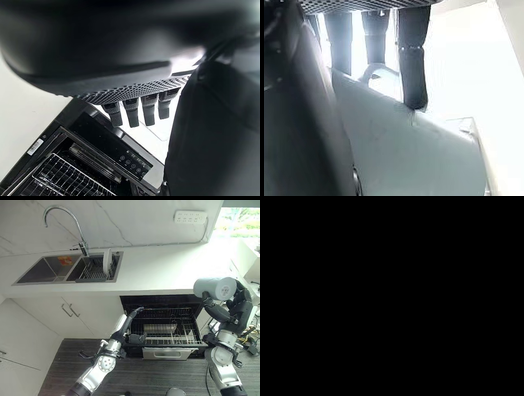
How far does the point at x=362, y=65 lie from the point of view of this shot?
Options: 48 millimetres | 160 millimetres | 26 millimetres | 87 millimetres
160 millimetres
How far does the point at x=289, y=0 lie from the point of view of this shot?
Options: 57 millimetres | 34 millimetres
57 millimetres
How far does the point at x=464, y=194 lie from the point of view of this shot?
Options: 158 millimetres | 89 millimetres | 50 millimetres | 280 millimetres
158 millimetres
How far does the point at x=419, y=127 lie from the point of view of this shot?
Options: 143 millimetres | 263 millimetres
143 millimetres
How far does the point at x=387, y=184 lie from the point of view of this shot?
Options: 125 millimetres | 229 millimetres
125 millimetres
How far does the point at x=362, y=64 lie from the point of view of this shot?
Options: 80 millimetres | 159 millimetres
159 millimetres
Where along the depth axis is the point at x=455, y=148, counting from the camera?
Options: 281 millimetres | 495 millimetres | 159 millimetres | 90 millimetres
159 millimetres
